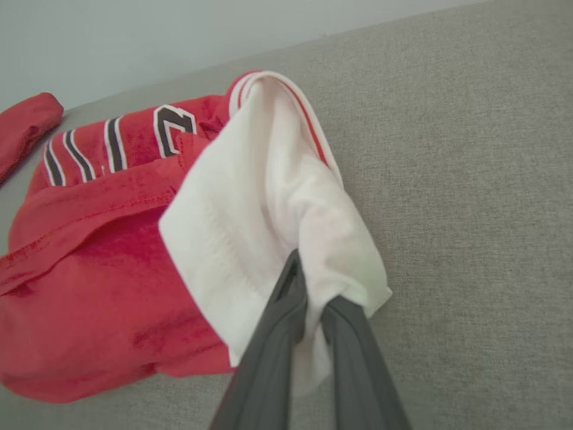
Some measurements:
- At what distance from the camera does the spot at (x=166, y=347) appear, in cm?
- 14.7 cm
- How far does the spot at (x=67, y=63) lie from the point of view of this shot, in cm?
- 62.0 cm
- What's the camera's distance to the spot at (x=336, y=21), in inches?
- 17.2 in
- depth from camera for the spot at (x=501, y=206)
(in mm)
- 143 mm
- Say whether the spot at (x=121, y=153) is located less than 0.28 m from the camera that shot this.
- yes
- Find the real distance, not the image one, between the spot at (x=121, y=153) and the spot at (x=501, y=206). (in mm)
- 206 mm
